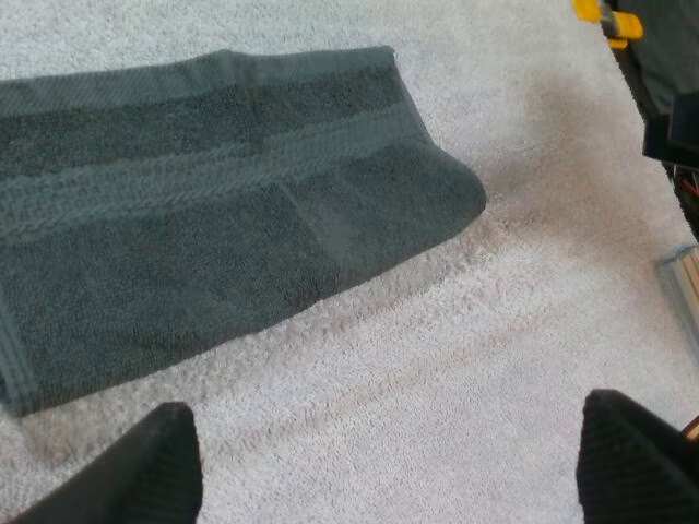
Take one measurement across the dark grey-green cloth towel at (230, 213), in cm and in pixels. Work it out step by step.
Physical size ≈ 15.1 cm
Opposite edges: (208, 54), (247, 333)
Size in the image = √((247 − 208)² + (333 − 54)²) = 282 px
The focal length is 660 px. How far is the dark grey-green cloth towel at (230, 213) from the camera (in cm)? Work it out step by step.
Depth = focal length × physical size ÷ size in the image = 660 × 15.1 ÷ 282 = 35.3 cm
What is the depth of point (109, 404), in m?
0.274
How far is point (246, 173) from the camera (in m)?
0.346
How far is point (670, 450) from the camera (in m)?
0.079
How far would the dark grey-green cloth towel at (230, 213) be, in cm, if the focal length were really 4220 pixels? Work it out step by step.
Depth = focal length × physical size ÷ size in the image = 4220 × 15.1 ÷ 282 = 226.0 cm
